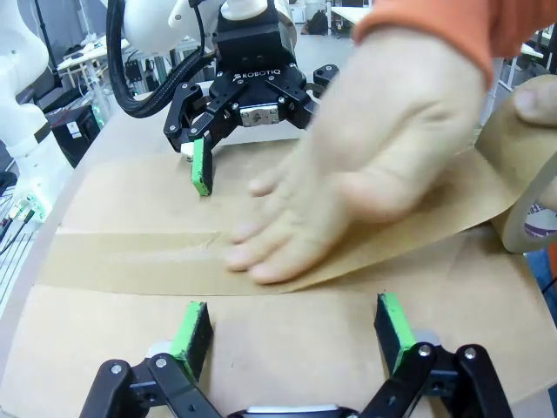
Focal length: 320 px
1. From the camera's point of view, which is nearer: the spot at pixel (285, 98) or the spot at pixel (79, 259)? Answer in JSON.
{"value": "spot at pixel (79, 259)"}
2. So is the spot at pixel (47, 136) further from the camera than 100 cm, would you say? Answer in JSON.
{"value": false}
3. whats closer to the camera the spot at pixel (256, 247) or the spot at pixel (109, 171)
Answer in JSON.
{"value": "spot at pixel (256, 247)"}
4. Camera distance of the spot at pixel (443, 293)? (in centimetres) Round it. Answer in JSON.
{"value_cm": 15}
